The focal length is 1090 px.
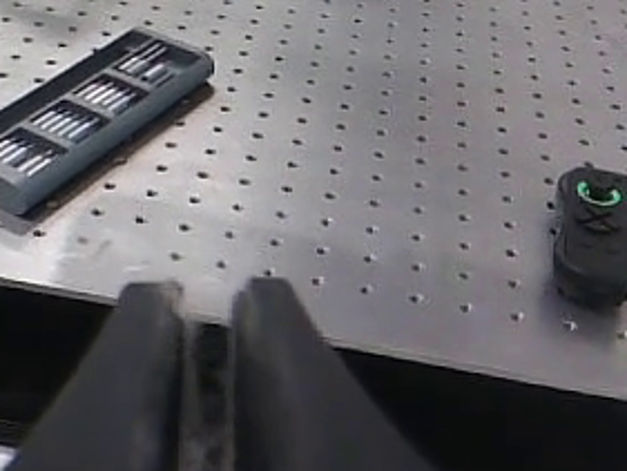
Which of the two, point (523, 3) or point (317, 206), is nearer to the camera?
point (317, 206)

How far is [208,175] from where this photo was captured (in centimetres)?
63.5

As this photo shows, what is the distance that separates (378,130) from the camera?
694 millimetres

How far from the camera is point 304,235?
0.604m

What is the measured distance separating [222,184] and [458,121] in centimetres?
17.6

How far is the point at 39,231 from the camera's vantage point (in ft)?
1.890

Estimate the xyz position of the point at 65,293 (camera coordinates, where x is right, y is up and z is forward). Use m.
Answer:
(-0.123, -0.029, 0.544)

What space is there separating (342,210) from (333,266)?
0.161 feet

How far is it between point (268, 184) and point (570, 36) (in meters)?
0.314

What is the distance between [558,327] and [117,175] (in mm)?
251

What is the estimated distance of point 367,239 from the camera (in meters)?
0.608

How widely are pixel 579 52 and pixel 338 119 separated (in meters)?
0.217

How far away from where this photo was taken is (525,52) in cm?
80.0

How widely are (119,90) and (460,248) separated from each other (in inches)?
8.77

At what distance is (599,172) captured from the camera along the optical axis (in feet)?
2.086

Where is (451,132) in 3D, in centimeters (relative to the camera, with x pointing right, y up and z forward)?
(8.8, 6.6, 70.5)

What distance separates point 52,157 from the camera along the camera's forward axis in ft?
1.952

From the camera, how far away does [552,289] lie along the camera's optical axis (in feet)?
1.961

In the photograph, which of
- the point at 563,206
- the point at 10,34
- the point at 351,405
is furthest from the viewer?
the point at 10,34

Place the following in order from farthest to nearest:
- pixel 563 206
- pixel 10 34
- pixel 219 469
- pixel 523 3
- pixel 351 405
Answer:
pixel 523 3, pixel 10 34, pixel 563 206, pixel 219 469, pixel 351 405

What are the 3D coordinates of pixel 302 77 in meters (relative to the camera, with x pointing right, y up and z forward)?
(-0.007, 0.107, 0.736)

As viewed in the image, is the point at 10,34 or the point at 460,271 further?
the point at 10,34
